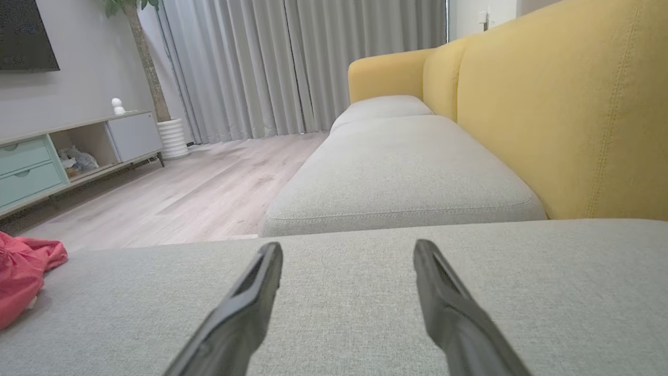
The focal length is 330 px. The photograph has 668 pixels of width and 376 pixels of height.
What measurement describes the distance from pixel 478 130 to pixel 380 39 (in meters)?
2.65

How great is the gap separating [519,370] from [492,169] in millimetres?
715

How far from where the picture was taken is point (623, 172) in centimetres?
48.0

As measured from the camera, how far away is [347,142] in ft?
3.53

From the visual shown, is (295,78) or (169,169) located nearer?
(169,169)

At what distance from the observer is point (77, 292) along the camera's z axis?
37.9cm

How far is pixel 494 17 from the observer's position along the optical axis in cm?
187.9

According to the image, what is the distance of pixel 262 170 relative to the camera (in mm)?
2409

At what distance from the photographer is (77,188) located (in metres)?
2.65

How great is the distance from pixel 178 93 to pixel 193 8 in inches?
34.82

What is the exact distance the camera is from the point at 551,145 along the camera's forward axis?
60.5 centimetres

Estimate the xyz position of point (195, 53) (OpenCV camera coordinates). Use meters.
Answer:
(-1.483, -1.437, 3.715)

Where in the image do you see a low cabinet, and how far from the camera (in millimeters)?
[6,165], 1764 millimeters

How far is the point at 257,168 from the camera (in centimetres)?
251.1

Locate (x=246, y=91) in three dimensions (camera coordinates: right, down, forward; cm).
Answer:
(-95.6, -104.7, 376.3)

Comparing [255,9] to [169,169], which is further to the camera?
[255,9]

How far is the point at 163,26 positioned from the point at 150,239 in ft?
10.08

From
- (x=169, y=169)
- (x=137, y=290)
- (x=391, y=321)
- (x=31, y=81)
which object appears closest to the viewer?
(x=391, y=321)
